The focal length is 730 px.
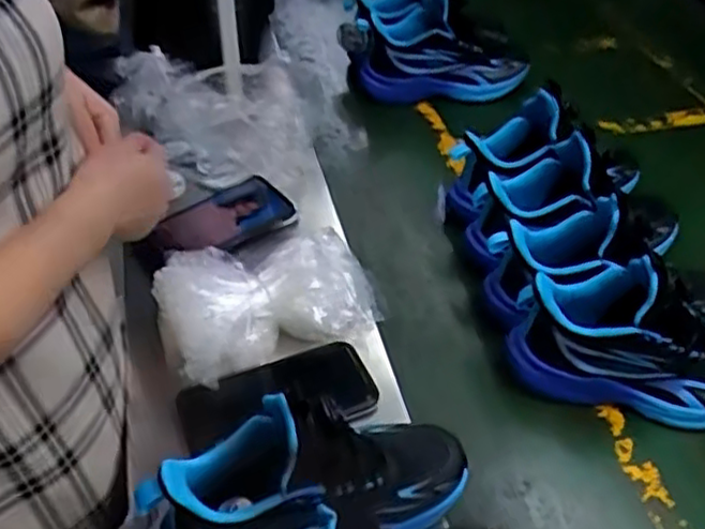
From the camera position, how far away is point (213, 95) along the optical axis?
0.913 meters

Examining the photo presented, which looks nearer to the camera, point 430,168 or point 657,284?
point 657,284

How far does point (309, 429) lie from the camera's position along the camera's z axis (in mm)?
475

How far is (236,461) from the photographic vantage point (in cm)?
51.2

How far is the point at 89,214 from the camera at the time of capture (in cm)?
49.8

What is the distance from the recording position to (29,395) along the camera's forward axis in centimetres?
51.6

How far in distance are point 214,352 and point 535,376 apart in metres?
0.290

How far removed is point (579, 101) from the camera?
3.530 ft

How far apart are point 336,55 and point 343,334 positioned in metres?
0.630

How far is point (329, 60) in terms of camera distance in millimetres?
1178

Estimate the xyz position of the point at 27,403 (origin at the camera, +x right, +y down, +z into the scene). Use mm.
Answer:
(-229, 98, 515)

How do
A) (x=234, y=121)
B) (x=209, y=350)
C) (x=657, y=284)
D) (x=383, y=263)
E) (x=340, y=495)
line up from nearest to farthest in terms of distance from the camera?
1. (x=340, y=495)
2. (x=657, y=284)
3. (x=209, y=350)
4. (x=383, y=263)
5. (x=234, y=121)

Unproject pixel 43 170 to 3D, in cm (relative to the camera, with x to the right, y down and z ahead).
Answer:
(-20.7, -6.3, 48.9)

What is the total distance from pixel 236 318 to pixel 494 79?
58.7 centimetres

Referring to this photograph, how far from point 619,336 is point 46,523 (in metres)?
0.487

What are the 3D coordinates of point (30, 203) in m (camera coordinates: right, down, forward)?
(-0.220, -0.041, 0.500)

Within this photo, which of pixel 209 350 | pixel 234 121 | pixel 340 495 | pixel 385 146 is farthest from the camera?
pixel 385 146

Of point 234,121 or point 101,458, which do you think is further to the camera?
point 234,121

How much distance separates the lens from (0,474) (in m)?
0.520

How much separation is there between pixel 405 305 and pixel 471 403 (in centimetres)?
15.6

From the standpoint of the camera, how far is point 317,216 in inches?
34.63

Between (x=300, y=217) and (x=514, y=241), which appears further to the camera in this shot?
(x=300, y=217)

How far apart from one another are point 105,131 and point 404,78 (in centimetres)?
47.7
